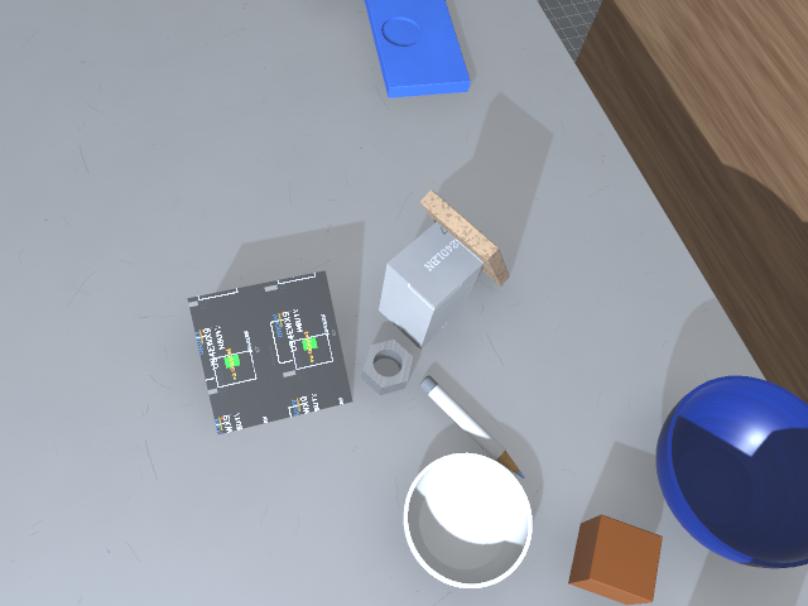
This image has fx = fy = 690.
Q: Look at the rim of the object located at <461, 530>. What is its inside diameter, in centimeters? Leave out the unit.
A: 8
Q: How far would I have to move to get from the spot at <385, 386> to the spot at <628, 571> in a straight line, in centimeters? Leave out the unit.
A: 19
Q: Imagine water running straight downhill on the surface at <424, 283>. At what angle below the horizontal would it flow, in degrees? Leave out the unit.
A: 0
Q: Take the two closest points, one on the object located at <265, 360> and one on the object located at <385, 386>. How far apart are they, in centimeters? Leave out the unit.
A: 1
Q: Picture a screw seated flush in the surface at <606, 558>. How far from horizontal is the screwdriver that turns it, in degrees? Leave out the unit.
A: 90
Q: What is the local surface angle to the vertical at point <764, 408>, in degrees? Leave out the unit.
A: 20
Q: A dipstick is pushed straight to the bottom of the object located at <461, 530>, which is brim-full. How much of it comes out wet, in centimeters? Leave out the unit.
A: 2
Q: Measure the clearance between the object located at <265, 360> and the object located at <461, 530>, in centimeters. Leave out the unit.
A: 7
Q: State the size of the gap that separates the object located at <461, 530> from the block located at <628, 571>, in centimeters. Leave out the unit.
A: 3
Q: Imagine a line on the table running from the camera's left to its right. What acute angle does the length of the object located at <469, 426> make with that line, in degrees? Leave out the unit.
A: 45
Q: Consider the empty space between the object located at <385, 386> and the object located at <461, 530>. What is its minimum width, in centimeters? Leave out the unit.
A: 6
